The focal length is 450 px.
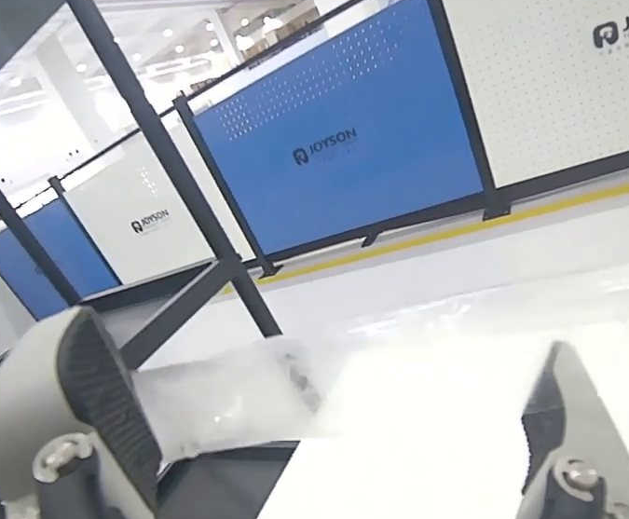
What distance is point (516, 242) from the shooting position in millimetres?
1927

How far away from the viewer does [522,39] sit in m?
1.982

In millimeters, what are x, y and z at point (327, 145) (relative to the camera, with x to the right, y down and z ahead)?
(74, -617, 2536)

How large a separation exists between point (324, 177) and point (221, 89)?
0.751 meters

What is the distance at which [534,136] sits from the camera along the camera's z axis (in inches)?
83.94

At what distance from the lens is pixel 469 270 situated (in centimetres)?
188.9

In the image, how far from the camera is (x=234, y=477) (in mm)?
730

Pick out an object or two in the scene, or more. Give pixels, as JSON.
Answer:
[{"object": "tape", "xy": [227, 407]}]

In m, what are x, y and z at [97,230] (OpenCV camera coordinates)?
(-1.577, -0.211, 3.290)

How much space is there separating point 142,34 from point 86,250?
126.54 inches

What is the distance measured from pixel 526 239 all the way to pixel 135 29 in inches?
200.75

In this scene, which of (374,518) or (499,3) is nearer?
(374,518)

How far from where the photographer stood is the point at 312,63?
237.6 centimetres

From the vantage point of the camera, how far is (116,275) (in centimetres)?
337.7

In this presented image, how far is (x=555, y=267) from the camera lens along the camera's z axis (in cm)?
163.4

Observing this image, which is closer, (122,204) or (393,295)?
(393,295)

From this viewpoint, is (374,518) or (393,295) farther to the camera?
(393,295)

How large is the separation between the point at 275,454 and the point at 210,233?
40.2 cm
